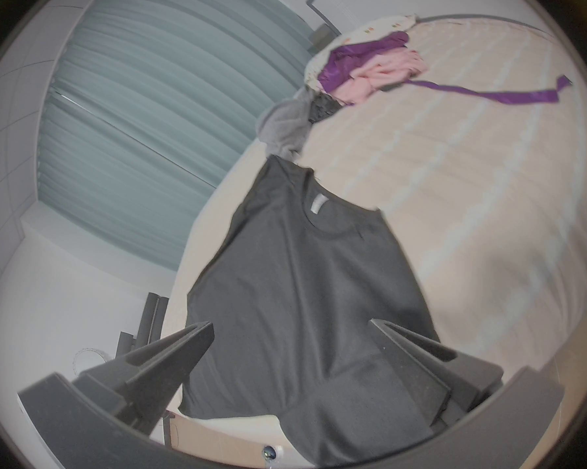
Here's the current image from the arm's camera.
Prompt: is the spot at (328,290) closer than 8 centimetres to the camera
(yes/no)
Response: no

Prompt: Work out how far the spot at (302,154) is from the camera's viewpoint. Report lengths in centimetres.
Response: 40.1 centimetres

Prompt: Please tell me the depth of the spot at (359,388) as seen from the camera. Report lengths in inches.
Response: 4.1 inches

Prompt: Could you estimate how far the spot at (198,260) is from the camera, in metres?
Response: 0.677 metres

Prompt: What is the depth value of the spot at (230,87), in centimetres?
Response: 106.5 centimetres

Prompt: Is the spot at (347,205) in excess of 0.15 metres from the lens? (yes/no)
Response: yes

